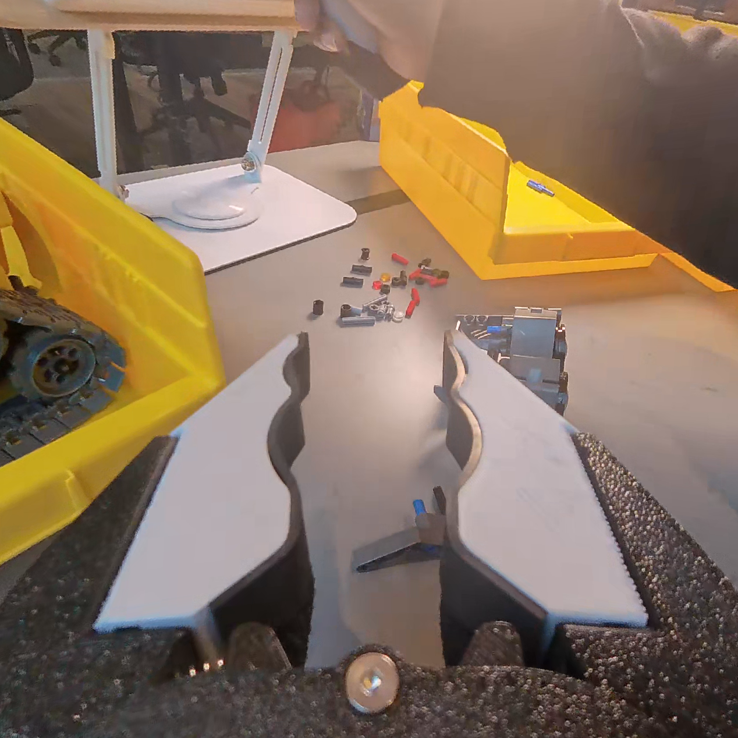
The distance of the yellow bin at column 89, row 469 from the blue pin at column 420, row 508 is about 13.2 cm.
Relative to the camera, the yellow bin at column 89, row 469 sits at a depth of 17.1 cm.
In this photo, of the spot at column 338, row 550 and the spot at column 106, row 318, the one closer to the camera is the spot at column 338, row 550.
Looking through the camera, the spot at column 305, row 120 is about 223.7 cm away.
